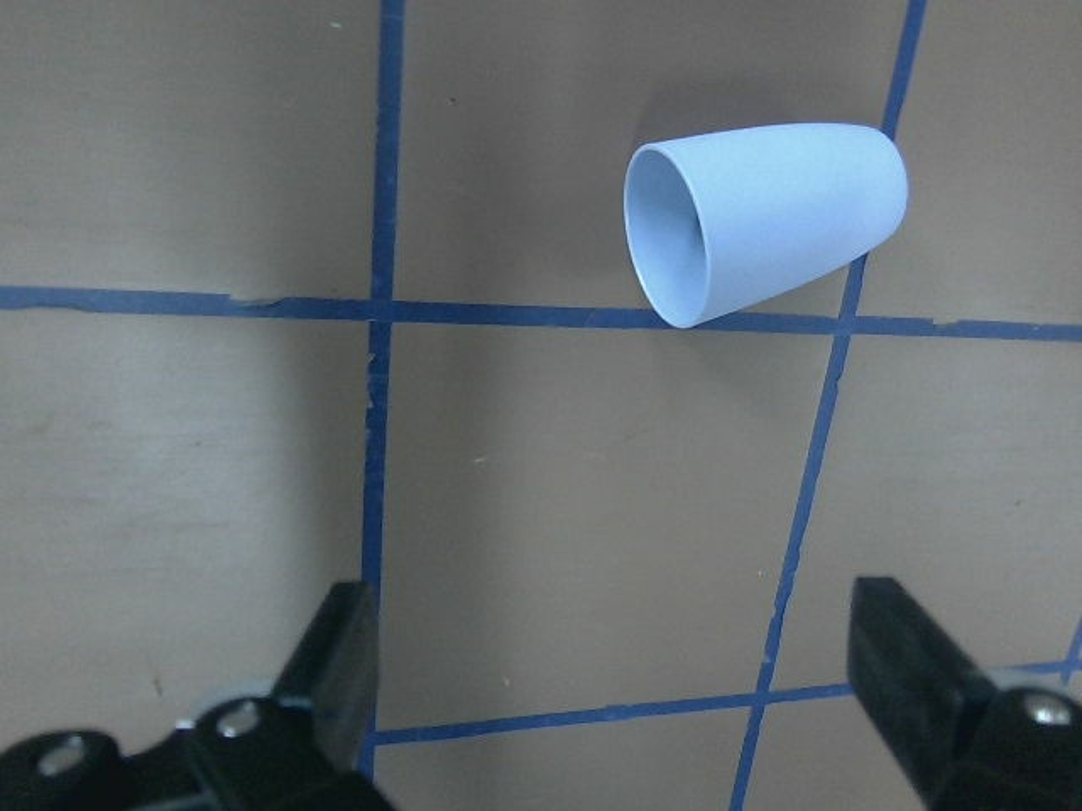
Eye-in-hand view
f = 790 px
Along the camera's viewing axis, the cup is thirty centimetres out.
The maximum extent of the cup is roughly twelve centimetres.
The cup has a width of seven centimetres.
